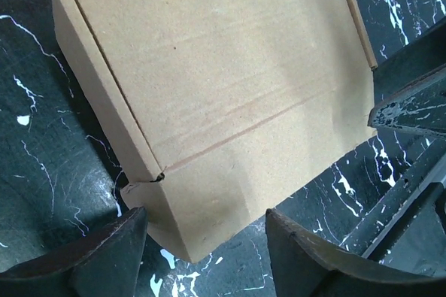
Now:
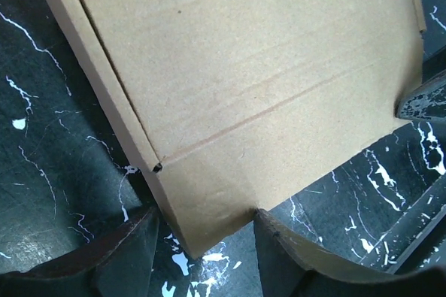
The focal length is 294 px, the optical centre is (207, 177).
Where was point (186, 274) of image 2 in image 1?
[172, 267]
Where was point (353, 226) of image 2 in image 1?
[320, 229]
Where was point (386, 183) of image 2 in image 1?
[347, 191]
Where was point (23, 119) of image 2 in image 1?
[27, 116]
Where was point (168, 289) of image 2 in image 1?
[156, 282]
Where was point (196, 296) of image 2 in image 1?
[181, 289]
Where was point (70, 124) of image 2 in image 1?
[71, 123]
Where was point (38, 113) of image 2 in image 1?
[42, 112]
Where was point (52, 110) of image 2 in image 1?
[55, 110]
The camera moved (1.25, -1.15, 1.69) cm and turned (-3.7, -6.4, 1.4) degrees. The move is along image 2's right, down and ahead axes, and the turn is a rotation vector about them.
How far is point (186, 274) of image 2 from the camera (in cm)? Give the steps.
Same point in image 1: (172, 267)
Lens distortion: small
Without the rotation = (172, 267) rotated by (3.7, 6.4, -1.4) degrees = (207, 246)
Disparity in y = 246 - 274 = -28 px
Pixels from centre = 246 - 177 = 69 px
Depth = (focal length × move down - pixels from centre × move ahead) / disparity = (294 × (-1.15) - 69 × 1.69) / (-28) = (-338.1 - 116.61) / (-28) = -454.71 / (-28) = 16.2 cm
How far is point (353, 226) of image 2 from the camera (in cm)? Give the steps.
Same point in image 1: (320, 229)
Lens distortion: small
Without the rotation = (320, 229) rotated by (3.7, 6.4, -1.4) degrees = (359, 208)
Disparity in y = 208 - 226 = -18 px
Pixels from centre = 208 - 177 = 31 px
Depth = (focal length × move down - pixels from centre × move ahead) / disparity = (294 × (-1.15) - 31 × 1.69) / (-18) = (-338.1 - 52.39) / (-18) = -390.49 / (-18) = 21.7 cm
